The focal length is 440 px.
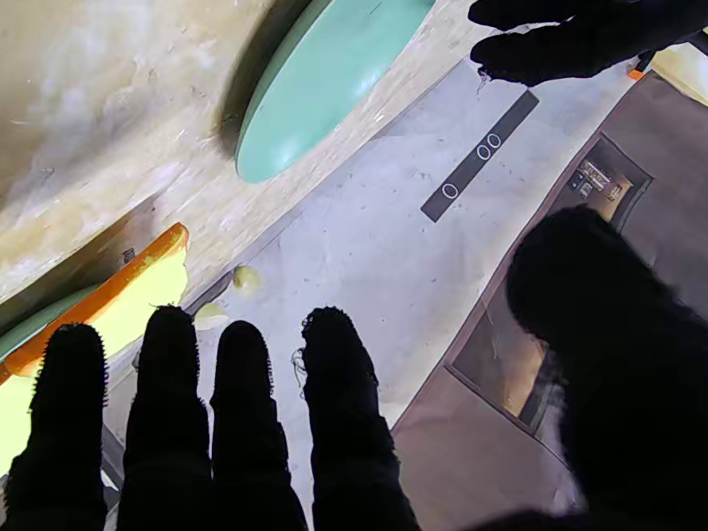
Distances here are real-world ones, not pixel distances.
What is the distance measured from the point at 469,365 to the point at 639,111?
2.359 ft

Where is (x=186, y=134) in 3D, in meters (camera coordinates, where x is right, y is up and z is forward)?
(-0.083, 0.065, 0.205)

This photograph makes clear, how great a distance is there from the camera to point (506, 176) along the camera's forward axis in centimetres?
87.1

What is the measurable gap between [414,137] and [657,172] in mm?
529

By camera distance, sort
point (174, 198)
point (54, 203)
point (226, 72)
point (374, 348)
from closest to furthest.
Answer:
point (54, 203) → point (226, 72) → point (174, 198) → point (374, 348)

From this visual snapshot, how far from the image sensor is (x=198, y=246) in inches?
15.10

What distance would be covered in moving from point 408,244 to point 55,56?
65.3 centimetres

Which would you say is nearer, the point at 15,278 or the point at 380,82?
the point at 15,278

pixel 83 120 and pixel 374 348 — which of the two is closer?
pixel 83 120

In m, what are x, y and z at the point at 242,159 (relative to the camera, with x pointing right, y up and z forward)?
(-0.065, 0.061, 0.243)

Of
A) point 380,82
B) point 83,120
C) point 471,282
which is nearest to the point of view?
point 83,120

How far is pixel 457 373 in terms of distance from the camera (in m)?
0.69

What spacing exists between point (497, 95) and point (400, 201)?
1.136 ft

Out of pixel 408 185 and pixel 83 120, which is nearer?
pixel 83 120

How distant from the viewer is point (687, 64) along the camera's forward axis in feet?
3.85

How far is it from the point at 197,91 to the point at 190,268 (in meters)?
0.26

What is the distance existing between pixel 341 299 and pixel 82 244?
47.9 cm

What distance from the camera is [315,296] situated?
65.2 centimetres

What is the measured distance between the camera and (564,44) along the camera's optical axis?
275 mm

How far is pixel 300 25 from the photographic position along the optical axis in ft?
0.61

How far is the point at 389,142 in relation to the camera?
0.79m

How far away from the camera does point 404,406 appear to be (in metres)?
0.65

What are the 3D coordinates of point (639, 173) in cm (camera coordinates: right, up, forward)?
(55.9, 18.4, 97.7)
